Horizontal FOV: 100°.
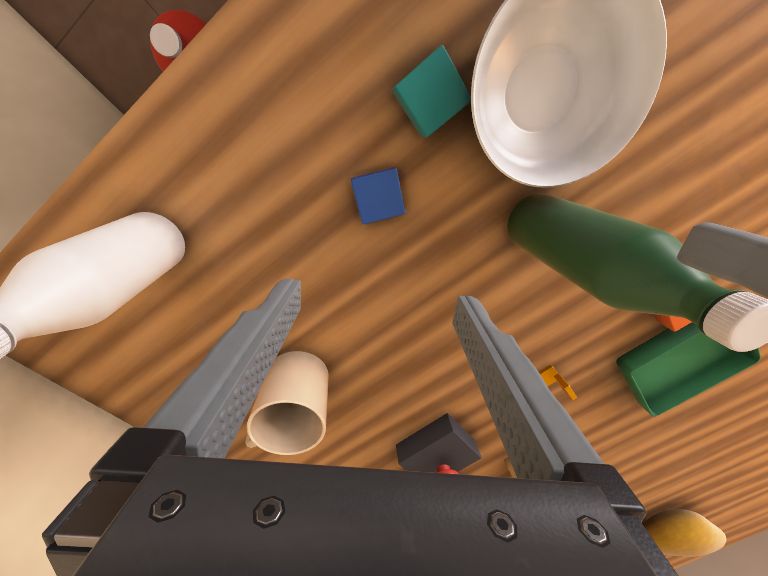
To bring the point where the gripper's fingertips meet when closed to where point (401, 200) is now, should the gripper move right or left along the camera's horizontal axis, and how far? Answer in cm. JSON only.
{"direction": "right", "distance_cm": 2.3}

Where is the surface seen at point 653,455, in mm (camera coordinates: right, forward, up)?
(569, 678, -353)

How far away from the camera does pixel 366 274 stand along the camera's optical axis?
432mm

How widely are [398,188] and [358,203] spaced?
4.9 centimetres

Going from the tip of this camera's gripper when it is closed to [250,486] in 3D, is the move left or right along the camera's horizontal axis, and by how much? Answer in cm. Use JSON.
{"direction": "left", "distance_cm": 1.9}

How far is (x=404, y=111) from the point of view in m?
0.352

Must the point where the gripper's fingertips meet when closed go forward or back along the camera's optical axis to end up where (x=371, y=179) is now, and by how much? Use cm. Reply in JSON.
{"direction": "forward", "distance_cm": 19.6}

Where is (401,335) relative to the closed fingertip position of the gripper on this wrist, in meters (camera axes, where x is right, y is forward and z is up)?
(0.029, 0.313, -0.064)

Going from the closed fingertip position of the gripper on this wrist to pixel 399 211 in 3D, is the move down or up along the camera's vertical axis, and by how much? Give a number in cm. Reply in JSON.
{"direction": "up", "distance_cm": 9.9}

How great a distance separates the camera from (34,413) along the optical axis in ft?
1.378

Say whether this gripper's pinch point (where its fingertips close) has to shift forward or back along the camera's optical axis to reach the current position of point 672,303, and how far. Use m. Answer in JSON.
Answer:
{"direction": "forward", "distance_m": 0.056}

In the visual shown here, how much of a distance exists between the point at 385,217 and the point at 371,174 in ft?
0.169

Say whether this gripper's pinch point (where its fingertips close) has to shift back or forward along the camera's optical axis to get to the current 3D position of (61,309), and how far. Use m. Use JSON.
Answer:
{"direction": "forward", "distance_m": 0.068}

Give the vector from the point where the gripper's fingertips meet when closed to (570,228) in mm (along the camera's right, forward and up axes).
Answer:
(181, 139, 64)

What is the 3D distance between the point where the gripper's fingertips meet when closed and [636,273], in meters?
0.206

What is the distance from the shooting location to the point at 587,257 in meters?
0.277

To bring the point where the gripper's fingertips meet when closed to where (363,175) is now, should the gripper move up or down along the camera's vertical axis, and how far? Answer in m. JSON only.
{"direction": "up", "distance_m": 0.136}

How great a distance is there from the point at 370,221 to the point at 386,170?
6.1cm

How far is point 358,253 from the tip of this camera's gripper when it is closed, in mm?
257

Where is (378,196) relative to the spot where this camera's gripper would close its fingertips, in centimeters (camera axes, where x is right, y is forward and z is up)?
(-0.4, 20.5, 11.4)
